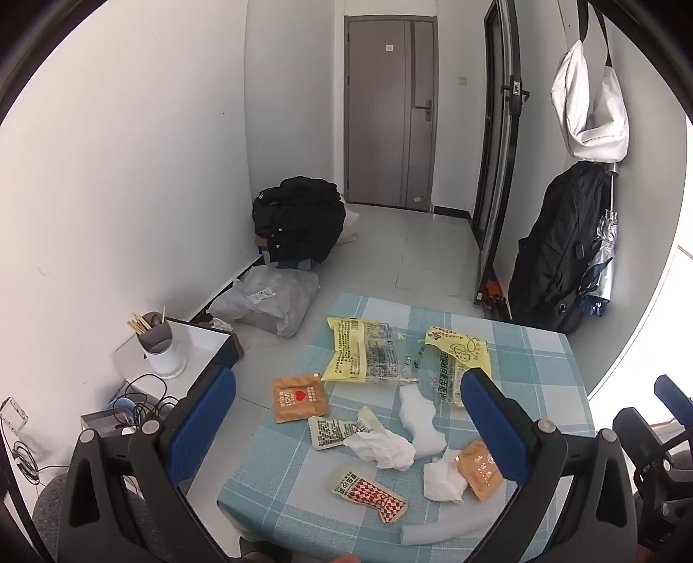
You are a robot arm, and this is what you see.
how far the red heart at 298,396 from pixel 214,294 ~93.6cm
Of pixel 517,366 and the small printed packet at 327,430, which sits deeper in the scene? Pixel 517,366
what's the real distance pixel 273,163 to pixel 348,211 ~52.8cm
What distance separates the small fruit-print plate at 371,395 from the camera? Can't see any small fruit-print plate
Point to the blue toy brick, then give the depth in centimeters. Not in the image
